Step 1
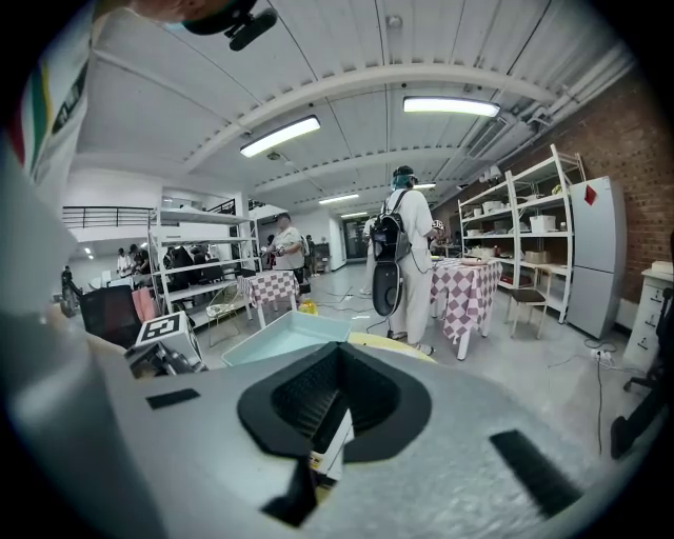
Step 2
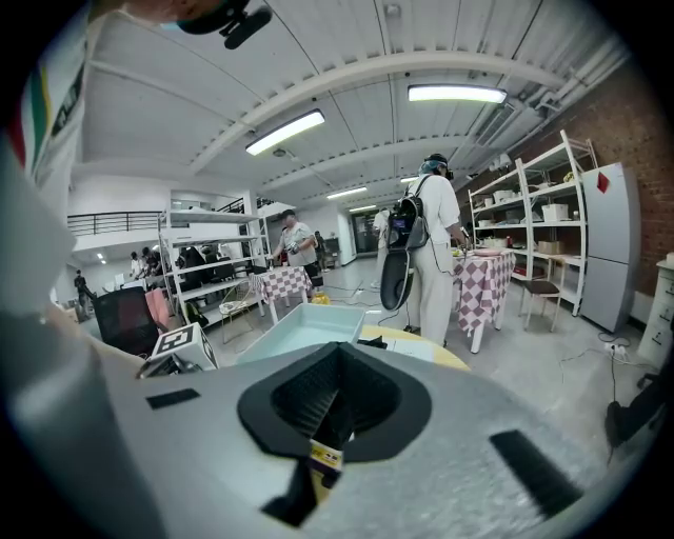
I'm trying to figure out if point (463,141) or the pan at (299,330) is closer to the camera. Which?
the pan at (299,330)
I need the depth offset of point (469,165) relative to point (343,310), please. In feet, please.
9.6 feet
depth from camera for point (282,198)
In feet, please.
16.1 feet
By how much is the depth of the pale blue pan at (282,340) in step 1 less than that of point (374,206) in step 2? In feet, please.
17.4 feet
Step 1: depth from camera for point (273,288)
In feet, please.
6.5 feet
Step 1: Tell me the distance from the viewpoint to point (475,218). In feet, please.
9.2 feet
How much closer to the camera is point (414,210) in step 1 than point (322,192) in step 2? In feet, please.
12.8 feet
